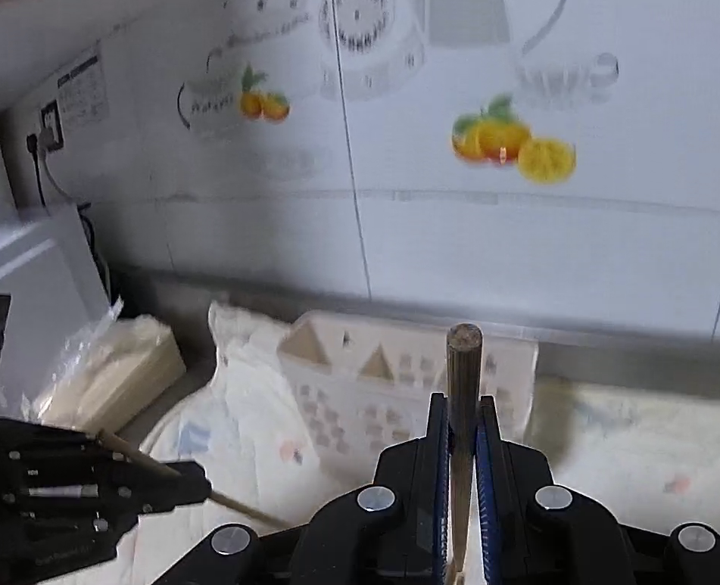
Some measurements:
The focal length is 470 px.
Pick the nearer of the point at (241,468) and the point at (620,414).
Answer: the point at (620,414)
What's the distance between the point at (296,251) and the point at (241,468), in centimetres?
Answer: around 23.3 centimeters
Compare the depth of the point at (646,500) and the point at (204,63). Which is farther?
Answer: the point at (204,63)
closer one? the point at (310,502) / the point at (296,251)
Answer: the point at (310,502)
